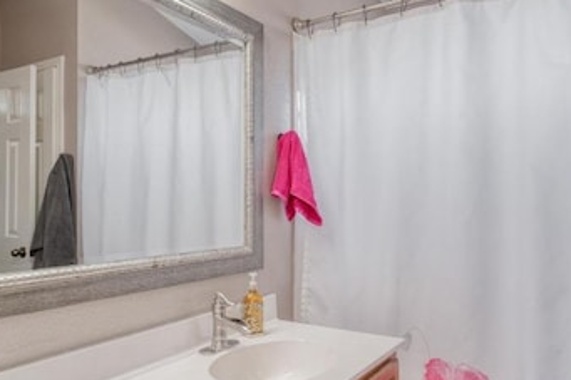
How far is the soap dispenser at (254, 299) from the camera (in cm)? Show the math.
Edges: (252, 272), (254, 335)
Actual size ~ 22.0 cm
Apparent size = sqrt((254 - 252)**2 + (335 - 272)**2) = 63 px
Focal length ~ 480 px
Distance = focal length * actual size / apparent size = 480 * 22.0 / 63 = 167.6 cm
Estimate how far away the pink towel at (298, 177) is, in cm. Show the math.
Edges: (289, 130), (313, 225)
Actual size ~ 38.7 cm
Apparent size = sqrt((313 - 289)**2 + (225 - 130)**2) = 98 px
Distance = focal length * actual size / apparent size = 480 * 38.7 / 98 = 189.6 cm
